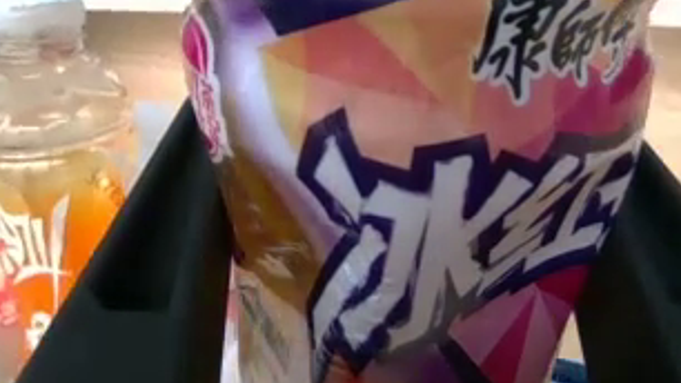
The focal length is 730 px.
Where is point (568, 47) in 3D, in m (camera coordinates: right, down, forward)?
(0.022, -0.014, 0.070)

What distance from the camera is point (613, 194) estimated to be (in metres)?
0.087

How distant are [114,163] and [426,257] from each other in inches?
9.91

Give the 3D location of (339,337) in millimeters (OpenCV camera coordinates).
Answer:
(0, 18, 91)

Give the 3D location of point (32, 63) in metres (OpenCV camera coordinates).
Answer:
(-0.122, -0.050, 0.285)

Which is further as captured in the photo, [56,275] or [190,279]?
[56,275]

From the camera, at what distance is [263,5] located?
6.8cm

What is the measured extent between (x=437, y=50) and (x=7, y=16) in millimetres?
254

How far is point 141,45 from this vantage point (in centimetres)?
78.0

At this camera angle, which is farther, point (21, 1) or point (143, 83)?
point (143, 83)

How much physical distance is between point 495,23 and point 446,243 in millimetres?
26

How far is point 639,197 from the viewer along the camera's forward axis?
9.9 centimetres

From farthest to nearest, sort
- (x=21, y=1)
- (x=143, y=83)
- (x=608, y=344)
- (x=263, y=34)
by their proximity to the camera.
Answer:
(x=143, y=83) → (x=21, y=1) → (x=608, y=344) → (x=263, y=34)

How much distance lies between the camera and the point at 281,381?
105 mm

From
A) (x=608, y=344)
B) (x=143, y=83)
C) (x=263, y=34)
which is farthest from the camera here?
(x=143, y=83)

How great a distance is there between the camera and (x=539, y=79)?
7.1 centimetres

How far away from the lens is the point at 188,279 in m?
0.087

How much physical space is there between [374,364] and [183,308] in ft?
0.082

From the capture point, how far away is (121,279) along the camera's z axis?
0.088m

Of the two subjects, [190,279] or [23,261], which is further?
[23,261]

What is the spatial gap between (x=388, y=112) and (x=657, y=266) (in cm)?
4.4

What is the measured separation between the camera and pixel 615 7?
0.229 ft

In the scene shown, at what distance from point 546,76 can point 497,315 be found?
0.104 ft
